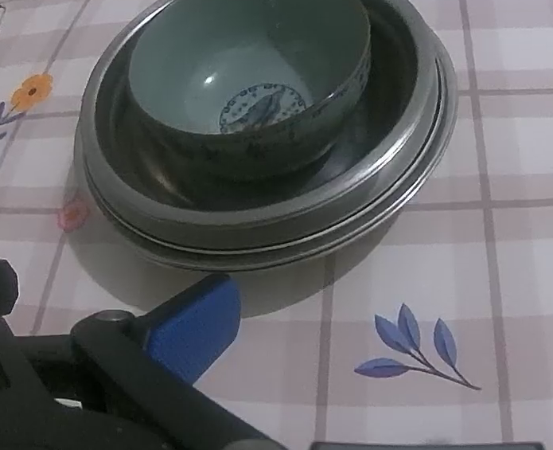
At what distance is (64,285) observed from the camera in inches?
11.70

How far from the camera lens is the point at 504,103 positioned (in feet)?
0.987

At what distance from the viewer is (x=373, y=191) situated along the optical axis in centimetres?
23.2

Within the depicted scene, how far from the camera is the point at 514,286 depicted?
0.801 feet

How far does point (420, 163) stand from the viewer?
9.50 inches

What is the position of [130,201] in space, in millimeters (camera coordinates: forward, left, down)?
(242, 61, -8)

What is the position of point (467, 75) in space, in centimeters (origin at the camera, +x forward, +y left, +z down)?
(31.7, -10.7, -8.5)

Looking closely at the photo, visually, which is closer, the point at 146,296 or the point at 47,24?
the point at 146,296

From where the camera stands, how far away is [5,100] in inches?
15.73

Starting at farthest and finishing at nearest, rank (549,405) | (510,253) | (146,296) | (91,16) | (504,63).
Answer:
(91,16), (504,63), (146,296), (510,253), (549,405)

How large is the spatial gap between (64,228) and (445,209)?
0.204m

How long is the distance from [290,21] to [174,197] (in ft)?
0.369

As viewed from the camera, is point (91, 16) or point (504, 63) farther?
point (91, 16)

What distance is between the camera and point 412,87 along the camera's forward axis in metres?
0.247

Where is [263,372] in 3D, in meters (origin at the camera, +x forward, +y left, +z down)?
(0.250, 0.007, 0.063)

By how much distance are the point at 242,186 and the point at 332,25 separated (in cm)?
9.8

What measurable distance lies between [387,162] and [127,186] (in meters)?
0.108

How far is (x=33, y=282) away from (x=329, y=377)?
0.549 ft

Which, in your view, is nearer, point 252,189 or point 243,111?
point 252,189

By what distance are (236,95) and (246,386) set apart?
0.150 m

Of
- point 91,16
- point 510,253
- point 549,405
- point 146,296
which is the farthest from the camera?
point 91,16

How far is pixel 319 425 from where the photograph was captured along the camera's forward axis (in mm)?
232

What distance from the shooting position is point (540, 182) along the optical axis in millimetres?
269
